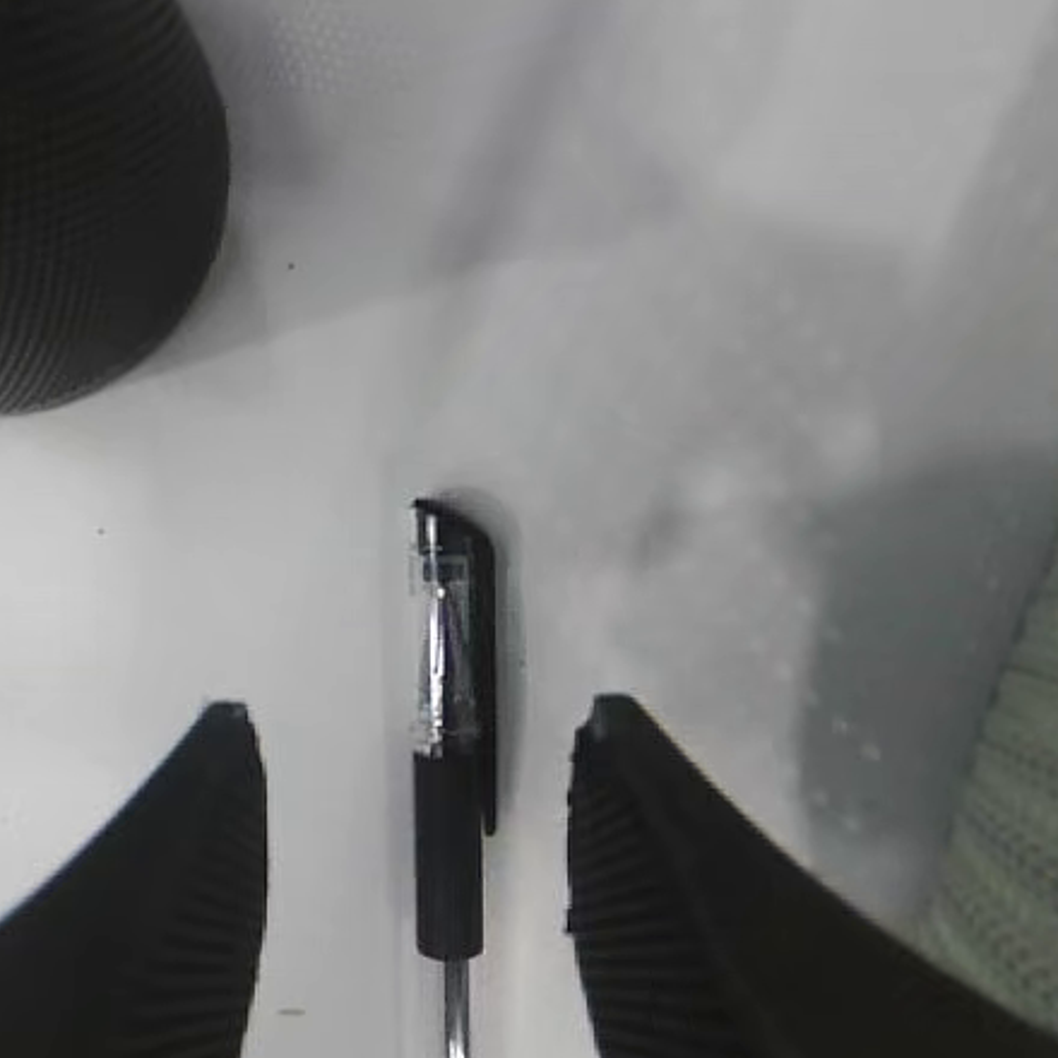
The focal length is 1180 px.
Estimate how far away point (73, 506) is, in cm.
18.6
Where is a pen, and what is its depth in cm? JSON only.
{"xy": [453, 554], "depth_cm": 18.0}
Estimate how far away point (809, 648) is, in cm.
18.5
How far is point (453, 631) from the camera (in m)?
0.180
